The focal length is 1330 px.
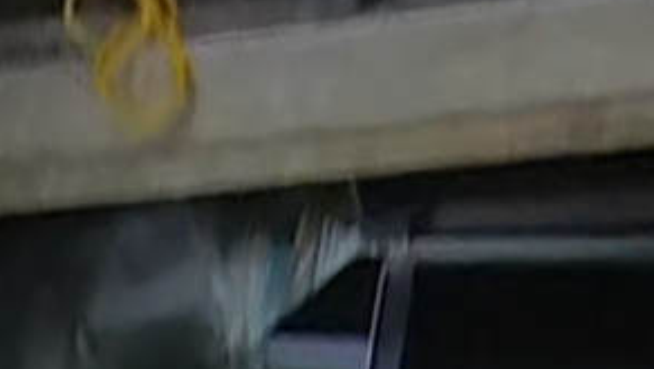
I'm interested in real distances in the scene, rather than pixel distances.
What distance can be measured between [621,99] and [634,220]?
6.45 inches

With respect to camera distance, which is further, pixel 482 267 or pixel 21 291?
pixel 21 291

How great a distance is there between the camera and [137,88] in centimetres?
31.1

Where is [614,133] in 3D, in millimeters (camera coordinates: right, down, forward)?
(65, -12, 298)

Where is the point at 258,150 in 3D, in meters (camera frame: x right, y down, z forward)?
(-0.016, -0.008, 0.315)

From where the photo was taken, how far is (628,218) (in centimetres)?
44.3

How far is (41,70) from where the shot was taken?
314 mm

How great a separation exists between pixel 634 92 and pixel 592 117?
0.012m

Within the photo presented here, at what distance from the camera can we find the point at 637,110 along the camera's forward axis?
0.949ft

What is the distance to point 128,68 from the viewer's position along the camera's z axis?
1.009ft

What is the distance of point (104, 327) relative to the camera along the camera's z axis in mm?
729

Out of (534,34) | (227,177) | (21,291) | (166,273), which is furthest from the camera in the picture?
(21,291)

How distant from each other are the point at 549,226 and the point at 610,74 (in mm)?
172

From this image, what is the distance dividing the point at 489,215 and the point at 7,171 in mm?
191

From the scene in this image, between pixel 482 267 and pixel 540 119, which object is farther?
pixel 482 267

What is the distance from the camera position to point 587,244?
0.449m

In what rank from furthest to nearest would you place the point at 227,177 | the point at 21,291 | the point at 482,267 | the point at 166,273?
the point at 21,291 > the point at 166,273 > the point at 482,267 > the point at 227,177

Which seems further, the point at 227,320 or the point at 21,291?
the point at 21,291

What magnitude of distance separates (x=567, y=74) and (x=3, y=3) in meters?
0.139

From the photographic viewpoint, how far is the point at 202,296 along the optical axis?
70.1 cm

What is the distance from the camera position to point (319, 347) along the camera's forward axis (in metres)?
0.490

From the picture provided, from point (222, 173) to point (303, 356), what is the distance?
18.9 centimetres

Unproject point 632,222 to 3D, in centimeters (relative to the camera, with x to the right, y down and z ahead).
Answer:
(10.3, 1.3, 44.5)
